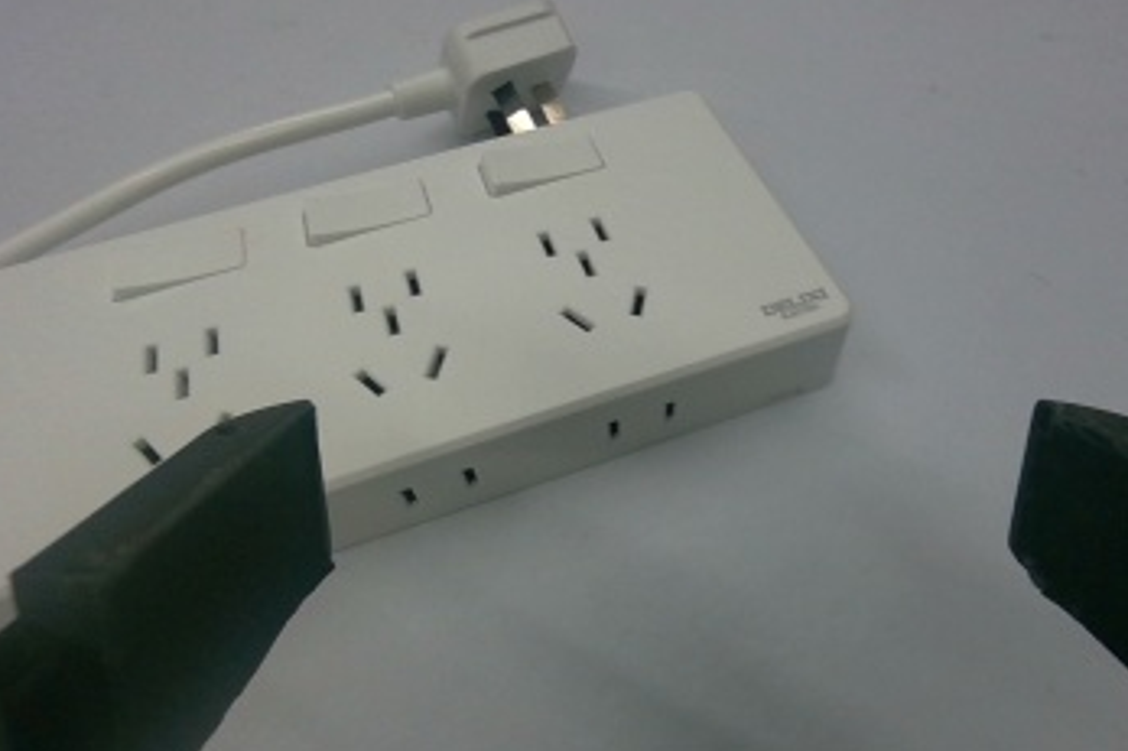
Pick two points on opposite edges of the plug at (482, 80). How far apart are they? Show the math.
Real size ≈ 5.1 cm
Endpoints: (398, 106), (573, 53)
Size in pixels = √((573 - 398)² + (106 - 53)²) = 183 px
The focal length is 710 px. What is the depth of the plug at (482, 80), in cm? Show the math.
Distance from the camera = focal length × real size / size in pixels = 710 × 5.1 / 183 = 19.8 cm
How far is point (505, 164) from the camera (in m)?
0.174
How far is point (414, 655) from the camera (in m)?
0.136
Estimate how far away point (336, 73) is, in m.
0.246
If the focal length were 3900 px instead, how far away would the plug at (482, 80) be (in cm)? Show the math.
Distance from the camera = focal length × real size / size in pixels = 3900 × 5.1 / 183 = 108.7 cm
